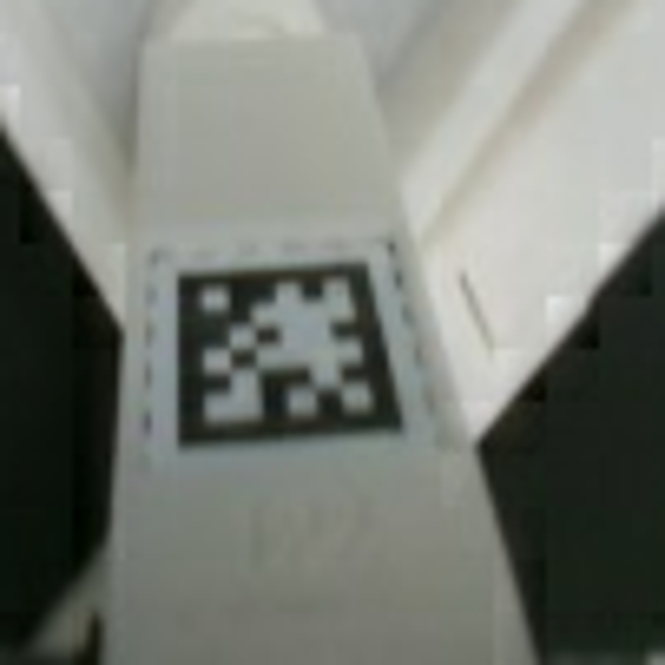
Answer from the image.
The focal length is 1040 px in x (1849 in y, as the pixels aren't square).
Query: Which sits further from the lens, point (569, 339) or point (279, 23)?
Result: Point (569, 339)
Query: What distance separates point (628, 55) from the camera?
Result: 16.8cm
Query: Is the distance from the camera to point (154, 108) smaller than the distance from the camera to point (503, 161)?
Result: Yes
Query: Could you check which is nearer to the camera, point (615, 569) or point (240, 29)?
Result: Point (240, 29)
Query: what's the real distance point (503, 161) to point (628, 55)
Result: 2.1cm
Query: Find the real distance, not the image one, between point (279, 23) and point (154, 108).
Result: 5.3cm
